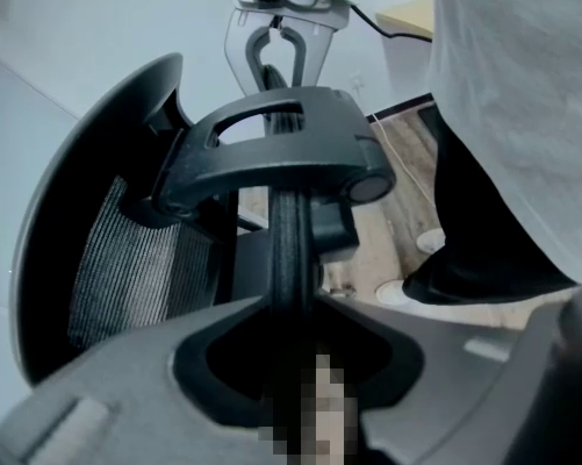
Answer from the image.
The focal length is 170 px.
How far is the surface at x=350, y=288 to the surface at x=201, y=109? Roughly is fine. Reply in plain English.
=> They're about 132 centimetres apart.
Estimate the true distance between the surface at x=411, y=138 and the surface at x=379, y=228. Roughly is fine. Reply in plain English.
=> I'd say 64 centimetres.
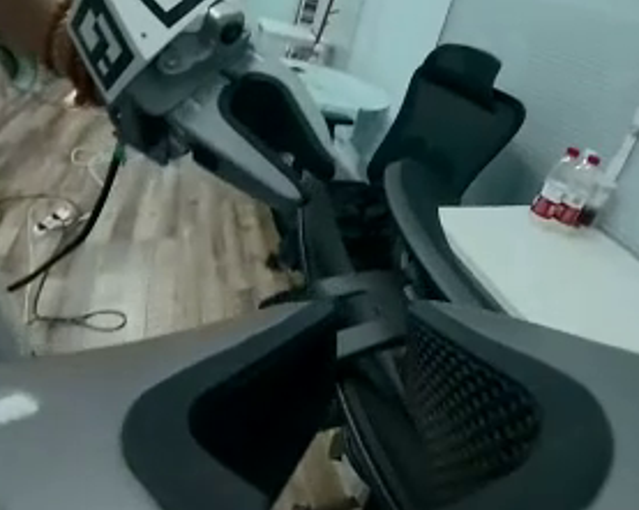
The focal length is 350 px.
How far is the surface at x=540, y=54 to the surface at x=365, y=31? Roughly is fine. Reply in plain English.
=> They're about 149 centimetres apart.
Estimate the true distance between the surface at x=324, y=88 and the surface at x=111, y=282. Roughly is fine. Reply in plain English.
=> I'd say 118 centimetres.
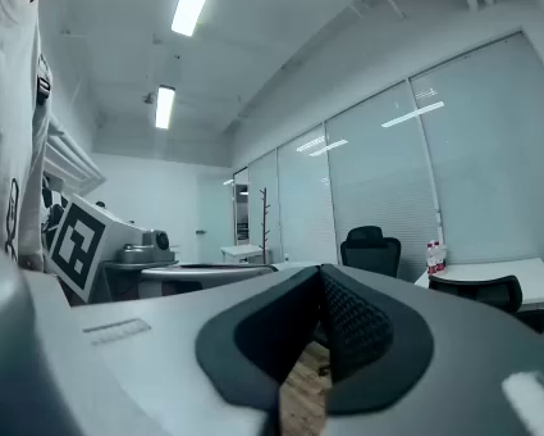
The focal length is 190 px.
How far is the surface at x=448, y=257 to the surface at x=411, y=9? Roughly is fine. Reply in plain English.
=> They're about 221 centimetres apart.
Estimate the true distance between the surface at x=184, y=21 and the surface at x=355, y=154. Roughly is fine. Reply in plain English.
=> I'd say 188 centimetres.
